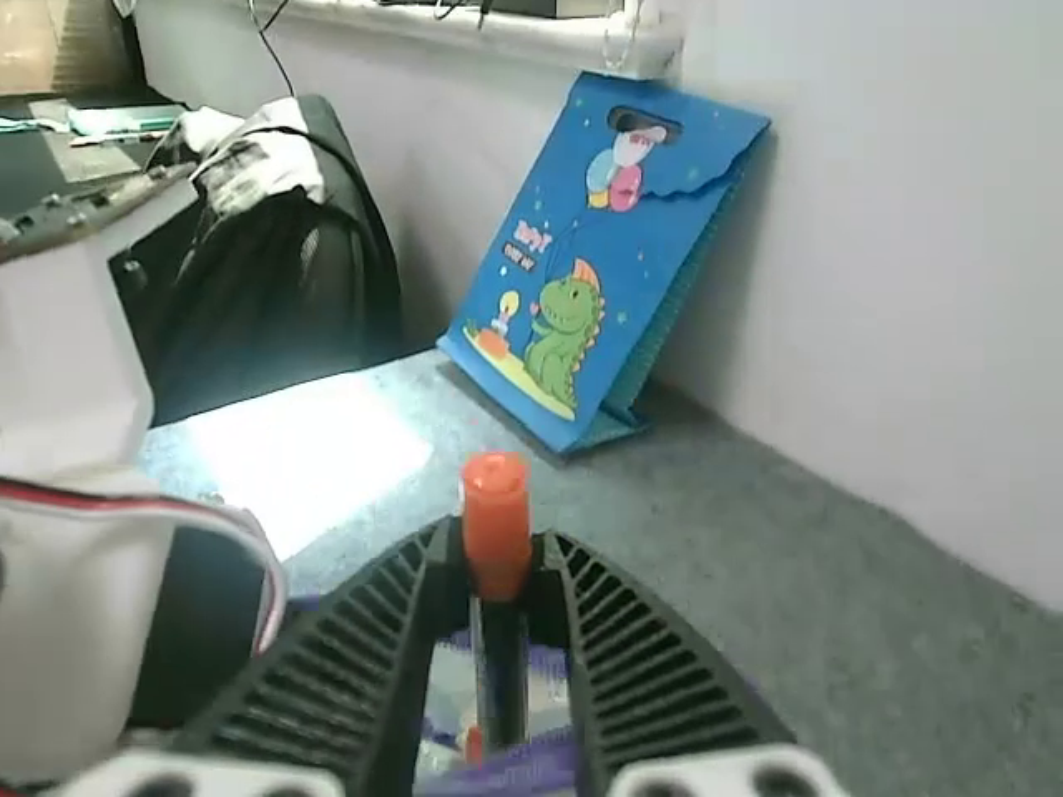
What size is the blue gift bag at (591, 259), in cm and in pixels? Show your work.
Physical size ≈ 26.7 cm
Edge pixels: (520, 424), (666, 87)
Apparent size = √((666 - 520)² + (424 - 87)²) = 367 px
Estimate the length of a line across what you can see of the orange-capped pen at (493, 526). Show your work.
Physical size ≈ 1.1 cm
Edge pixels: (462, 527), (528, 525)
Apparent size = √((528 - 462)² + (527 - 525)²) = 66 px
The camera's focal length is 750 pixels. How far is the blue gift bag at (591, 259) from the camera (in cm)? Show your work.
Distance from the camera = focal length × physical size / apparent size = 750 × 26.7 / 367 = 54.6 cm
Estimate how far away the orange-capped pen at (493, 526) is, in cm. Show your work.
Distance from the camera = focal length × physical size / apparent size = 750 × 1.1 / 66 = 12.5 cm
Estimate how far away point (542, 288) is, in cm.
58.8
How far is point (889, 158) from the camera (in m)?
0.43
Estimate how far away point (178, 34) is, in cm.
149.9
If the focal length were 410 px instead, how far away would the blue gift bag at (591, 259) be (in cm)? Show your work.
Distance from the camera = focal length × physical size / apparent size = 410 × 26.7 / 367 = 29.8 cm
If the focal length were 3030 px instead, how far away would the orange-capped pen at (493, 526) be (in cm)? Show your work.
Distance from the camera = focal length × physical size / apparent size = 3030 × 1.1 / 66 = 50.5 cm
